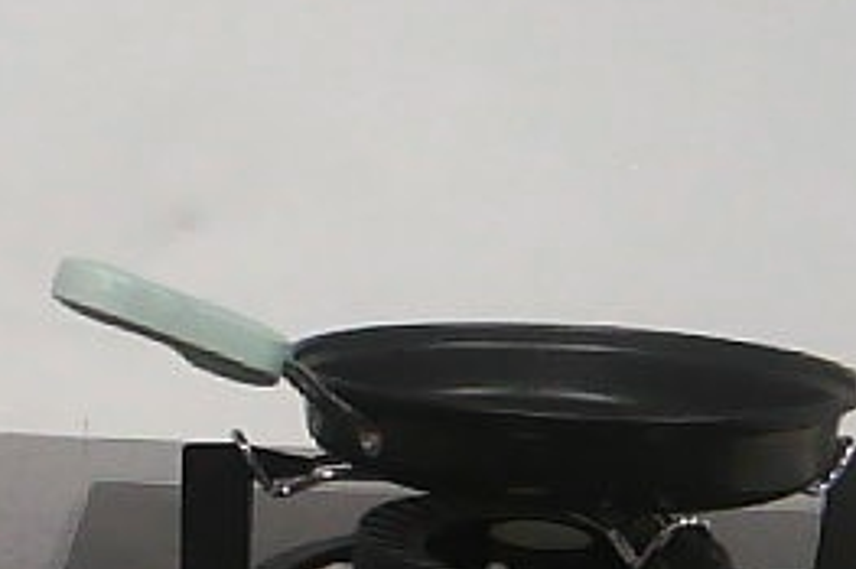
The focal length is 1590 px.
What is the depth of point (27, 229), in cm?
72.0
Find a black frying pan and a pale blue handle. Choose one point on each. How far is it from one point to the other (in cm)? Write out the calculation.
Black frying pan: pixel (750, 437), depth: about 39.4 cm
Pale blue handle: pixel (229, 343), depth: about 39.9 cm
Gap across the image: about 13.1 cm
Depth gap = 39.9 - 39.4 = 0.5 cm
Total distance = sqrt(gap across the image^2 + depth gap^2) = sqrt(13.1^2 + 0.5^2) = 13.1 cm
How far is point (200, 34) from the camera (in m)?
0.69
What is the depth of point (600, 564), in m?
0.43
